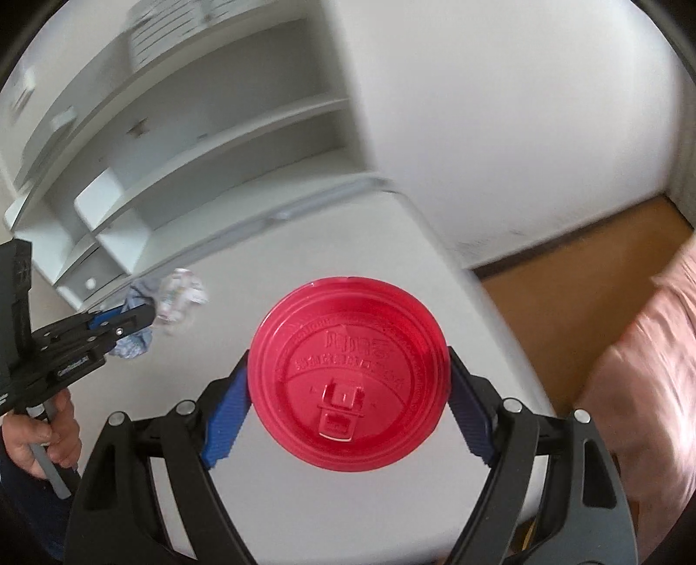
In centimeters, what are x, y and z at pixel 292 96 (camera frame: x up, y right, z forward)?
(34.3, -10.5, 39.1)

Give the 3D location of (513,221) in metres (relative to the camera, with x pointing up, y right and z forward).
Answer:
(0.229, 0.591, 0.814)

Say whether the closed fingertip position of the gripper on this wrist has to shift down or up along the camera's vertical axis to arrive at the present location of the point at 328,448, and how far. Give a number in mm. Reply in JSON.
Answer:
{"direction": "down", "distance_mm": 28}

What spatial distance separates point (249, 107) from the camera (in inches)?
15.07

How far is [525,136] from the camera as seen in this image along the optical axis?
56.8cm

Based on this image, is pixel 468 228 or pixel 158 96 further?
pixel 468 228

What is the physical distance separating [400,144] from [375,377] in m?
0.592

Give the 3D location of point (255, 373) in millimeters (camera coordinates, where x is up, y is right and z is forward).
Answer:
(-36, -39, 101)

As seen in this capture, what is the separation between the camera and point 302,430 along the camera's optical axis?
0.096 metres

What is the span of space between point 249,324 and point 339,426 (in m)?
0.184

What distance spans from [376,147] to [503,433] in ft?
1.992

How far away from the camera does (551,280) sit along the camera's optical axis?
89.3 centimetres

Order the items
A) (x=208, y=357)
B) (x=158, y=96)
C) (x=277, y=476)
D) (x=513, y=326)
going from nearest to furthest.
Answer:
(x=277, y=476) < (x=208, y=357) < (x=158, y=96) < (x=513, y=326)

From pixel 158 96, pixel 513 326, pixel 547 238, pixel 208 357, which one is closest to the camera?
pixel 208 357

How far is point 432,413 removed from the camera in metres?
0.094

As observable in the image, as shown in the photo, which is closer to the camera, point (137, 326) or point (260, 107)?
point (137, 326)

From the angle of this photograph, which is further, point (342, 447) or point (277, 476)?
point (277, 476)

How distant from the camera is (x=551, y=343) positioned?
2.426 feet

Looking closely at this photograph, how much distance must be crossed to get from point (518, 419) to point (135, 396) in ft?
1.182

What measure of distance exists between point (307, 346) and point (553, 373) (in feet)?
3.101

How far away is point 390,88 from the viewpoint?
17.71 inches

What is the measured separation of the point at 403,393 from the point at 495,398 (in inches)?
1.51

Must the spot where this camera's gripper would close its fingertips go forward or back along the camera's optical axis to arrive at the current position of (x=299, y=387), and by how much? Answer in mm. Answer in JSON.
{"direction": "back", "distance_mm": 24}

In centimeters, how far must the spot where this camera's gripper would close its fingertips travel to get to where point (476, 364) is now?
10.7

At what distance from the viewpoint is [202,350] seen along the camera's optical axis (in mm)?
245

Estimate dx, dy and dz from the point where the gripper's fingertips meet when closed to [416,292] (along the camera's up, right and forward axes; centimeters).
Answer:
(3.0, 5.7, 10.1)

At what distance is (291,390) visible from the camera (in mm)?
105
